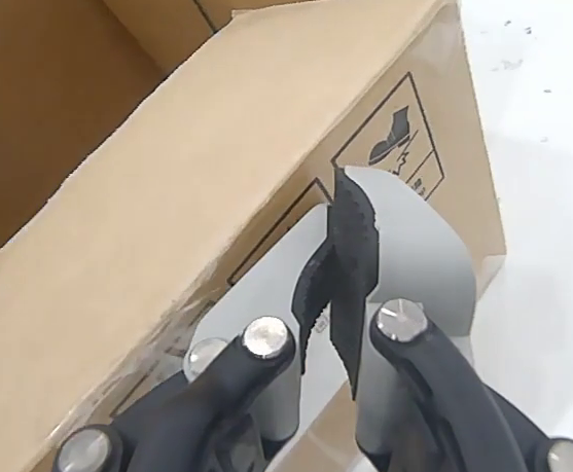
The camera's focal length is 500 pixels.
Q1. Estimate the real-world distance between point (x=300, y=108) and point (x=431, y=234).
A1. 7.1 centimetres.

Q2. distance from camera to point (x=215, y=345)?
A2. 9.3 centimetres.

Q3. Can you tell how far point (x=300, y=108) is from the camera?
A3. 14.2 centimetres.

